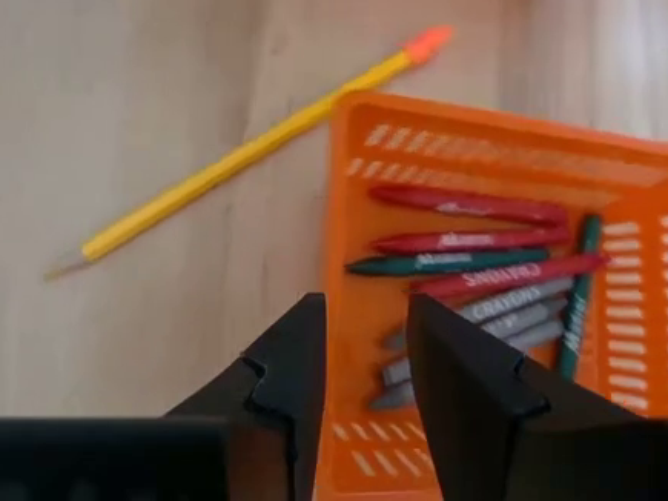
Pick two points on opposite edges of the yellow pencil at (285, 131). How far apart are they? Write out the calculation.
True span: about 18.7 cm
Endpoints: (46, 278), (452, 30)
Apparent span = sqrt((452 - 46)^2 + (278 - 30)^2) = 476 px
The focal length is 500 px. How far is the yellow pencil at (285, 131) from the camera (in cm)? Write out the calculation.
Distance from the camera = focal length * true span / apparent span = 500 * 18.7 / 476 = 19.6 cm
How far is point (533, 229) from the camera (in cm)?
21.2
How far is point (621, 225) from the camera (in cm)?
21.3
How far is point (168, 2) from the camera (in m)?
0.194
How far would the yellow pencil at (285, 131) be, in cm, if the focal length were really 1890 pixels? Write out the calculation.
Distance from the camera = focal length * true span / apparent span = 1890 * 18.7 / 476 = 74.2 cm
